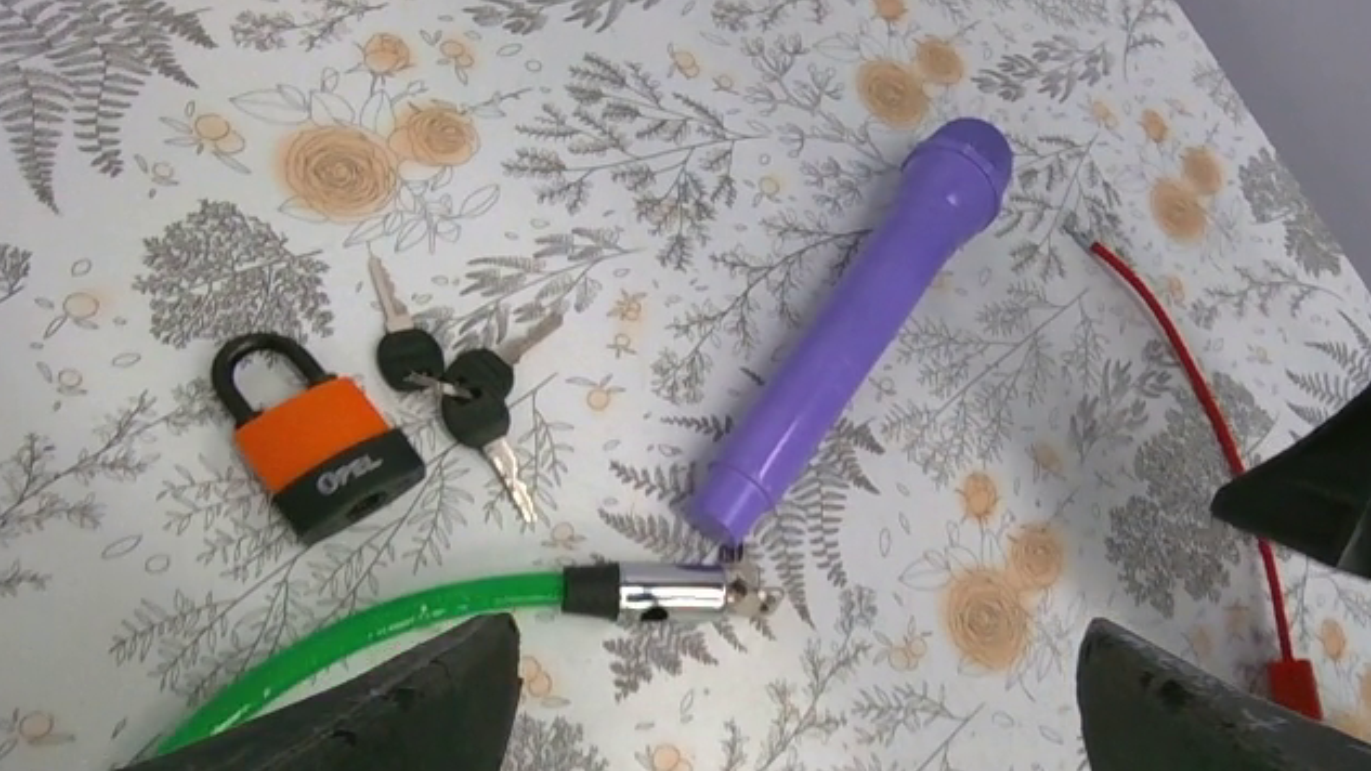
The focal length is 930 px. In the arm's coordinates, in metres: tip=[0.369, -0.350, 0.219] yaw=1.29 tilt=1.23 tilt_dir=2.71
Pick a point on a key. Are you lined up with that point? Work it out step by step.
Key: pixel (477, 419)
Spot straight below the gripper: (572, 743)
Error right in the image ≈ -0.045 m
Error up in the image ≈ 0.111 m
Image right, in the arm's axes = (cos(yaw), sin(yaw)) = (cos(1.29), sin(1.29)) = (0.277, 0.961)
Image up, in the arm's axes = (-sin(yaw), cos(yaw)) = (-0.961, 0.277)
Move = error right * image right + error up * image up = -0.045 * (0.277, 0.961) + 0.111 * (-0.961, 0.277) = (-0.119, -0.012) m
Target = tip + move = (0.369, -0.350) + (-0.119, -0.012) = (0.250, -0.362) m
Length of the move = sqrt((-0.119)^2 + (-0.012)^2) = 0.120 m
Lined up (within 0.02 m)? 0.120 >= 0.02, so no
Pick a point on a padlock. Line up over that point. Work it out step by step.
Padlock: pixel (330, 458)
Spot straight below the gripper: (572, 743)
Error right in the image ≈ -0.088 m
Error up in the image ≈ 0.084 m
Image right, in the arm's axes = (cos(yaw), sin(yaw)) = (cos(1.29), sin(1.29)) = (0.277, 0.961)
Image up, in the arm's axes = (-sin(yaw), cos(yaw)) = (-0.961, 0.277)
Move = error right * image right + error up * image up = -0.088 * (0.277, 0.961) + 0.084 * (-0.961, 0.277) = (-0.105, -0.061) m
Target = tip + move = (0.369, -0.350) + (-0.105, -0.061) = (0.264, -0.411) m
Length of the move = sqrt((-0.105)^2 + (-0.061)^2) = 0.121 m
Lined up already (within 0.02 m)? 0.121 >= 0.02, so no
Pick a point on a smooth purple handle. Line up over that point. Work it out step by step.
Smooth purple handle: pixel (956, 170)
Spot straight below the gripper: (572, 743)
Error right in the image ≈ 0.138 m
Error up in the image ≈ 0.246 m
Image right, in the arm's axes = (cos(yaw), sin(yaw)) = (cos(1.29), sin(1.29)) = (0.277, 0.961)
Image up, in the arm's axes = (-sin(yaw), cos(yaw)) = (-0.961, 0.277)
Move = error right * image right + error up * image up = 0.138 * (0.277, 0.961) + 0.246 * (-0.961, 0.277) = (-0.198, 0.201) m
Target = tip + move = (0.369, -0.350) + (-0.198, 0.201) = (0.171, -0.149) m
Length of the move = sqrt((-0.198)^2 + 0.201^2) = 0.282 m
Lined up already (within 0.02 m)? 0.282 >= 0.02, so no
